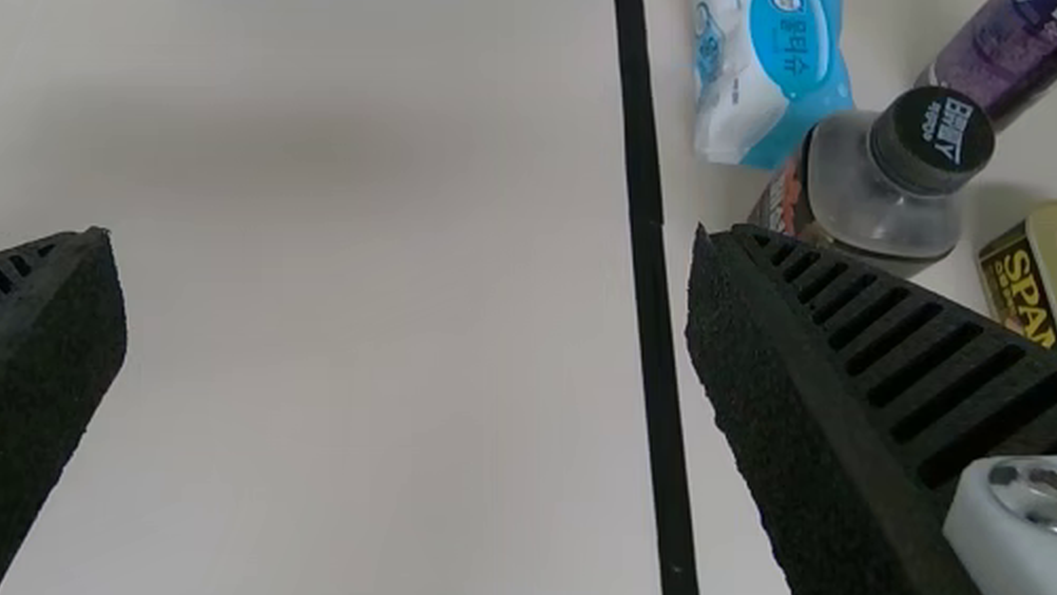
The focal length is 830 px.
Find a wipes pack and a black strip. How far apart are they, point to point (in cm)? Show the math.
Wipes pack: at (771, 62), depth ~ 45.8 cm
Black strip: at (655, 283), depth ~ 45.9 cm
Difference across the image ~ 13.9 cm
Depth difference = 45.9 - 45.8 = 0.1 cm
Distance = sqrt(difference across the image**2 + depth difference**2) = sqrt(13.9**2 + 0.1**2) = 13.9 cm
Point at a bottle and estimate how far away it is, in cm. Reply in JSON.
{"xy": [876, 188], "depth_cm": 33.3}
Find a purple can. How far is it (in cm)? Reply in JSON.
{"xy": [1045, 9], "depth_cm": 40.7}
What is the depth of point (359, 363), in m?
0.44
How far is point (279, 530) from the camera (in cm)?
40.3
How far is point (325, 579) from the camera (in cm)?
39.4
